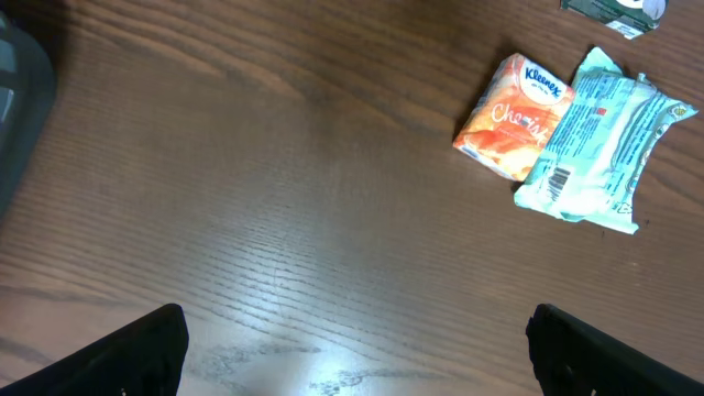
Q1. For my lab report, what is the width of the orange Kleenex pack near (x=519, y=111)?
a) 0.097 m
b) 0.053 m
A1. b

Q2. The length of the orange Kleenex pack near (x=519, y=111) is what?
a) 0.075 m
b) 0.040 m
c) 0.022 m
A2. a

